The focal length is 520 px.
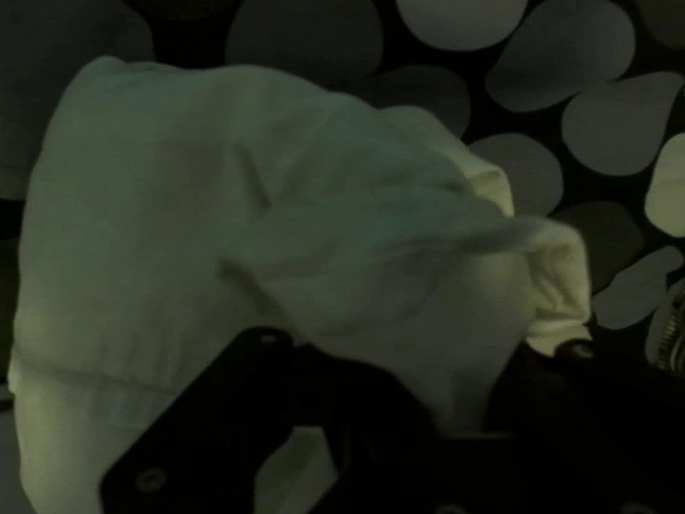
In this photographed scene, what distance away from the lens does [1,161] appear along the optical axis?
0.597ft

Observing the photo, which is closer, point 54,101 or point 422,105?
point 54,101

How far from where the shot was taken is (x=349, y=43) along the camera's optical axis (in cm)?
18.8

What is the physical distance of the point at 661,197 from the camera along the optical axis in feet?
0.821

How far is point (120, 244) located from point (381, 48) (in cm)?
11.4

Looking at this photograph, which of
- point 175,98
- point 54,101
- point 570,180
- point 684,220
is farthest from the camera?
point 684,220

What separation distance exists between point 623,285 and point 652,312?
0.030 m

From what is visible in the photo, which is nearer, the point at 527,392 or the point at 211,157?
the point at 527,392

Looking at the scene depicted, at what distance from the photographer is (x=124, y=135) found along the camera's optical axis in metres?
0.149

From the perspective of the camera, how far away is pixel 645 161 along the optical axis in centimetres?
24.1

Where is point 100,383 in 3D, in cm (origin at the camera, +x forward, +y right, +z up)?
(16.7, -7.9, -4.1)

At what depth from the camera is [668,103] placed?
0.759 feet

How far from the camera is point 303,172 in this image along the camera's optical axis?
0.149 meters

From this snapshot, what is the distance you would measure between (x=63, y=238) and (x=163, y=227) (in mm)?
32

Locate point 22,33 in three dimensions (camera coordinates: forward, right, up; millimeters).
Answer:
(171, -107, 75)

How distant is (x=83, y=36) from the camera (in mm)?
174

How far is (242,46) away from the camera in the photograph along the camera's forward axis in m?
0.182

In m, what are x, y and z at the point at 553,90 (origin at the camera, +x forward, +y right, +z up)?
(0.217, 0.085, 0.067)

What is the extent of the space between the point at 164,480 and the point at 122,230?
94mm

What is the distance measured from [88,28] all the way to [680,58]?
8.95 inches

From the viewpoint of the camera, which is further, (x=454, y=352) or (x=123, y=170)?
(x=123, y=170)

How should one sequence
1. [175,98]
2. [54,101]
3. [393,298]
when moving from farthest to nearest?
[54,101], [175,98], [393,298]

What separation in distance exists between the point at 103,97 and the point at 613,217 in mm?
220
